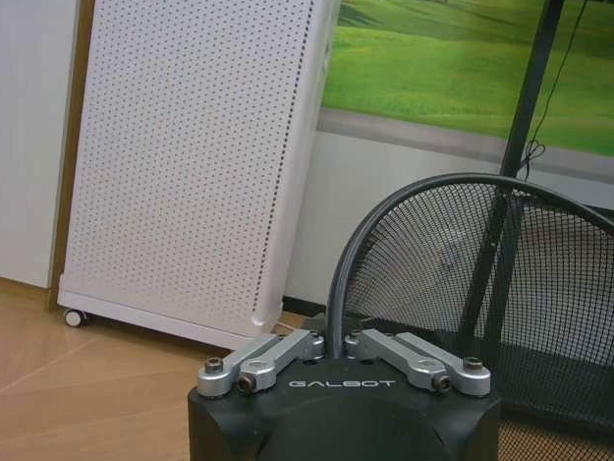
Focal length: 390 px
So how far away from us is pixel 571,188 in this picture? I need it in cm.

128.2

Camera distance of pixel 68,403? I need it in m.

0.746

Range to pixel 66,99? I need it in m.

0.980

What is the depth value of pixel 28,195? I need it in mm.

1022

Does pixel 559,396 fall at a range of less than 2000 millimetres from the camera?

yes

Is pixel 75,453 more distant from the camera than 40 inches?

no

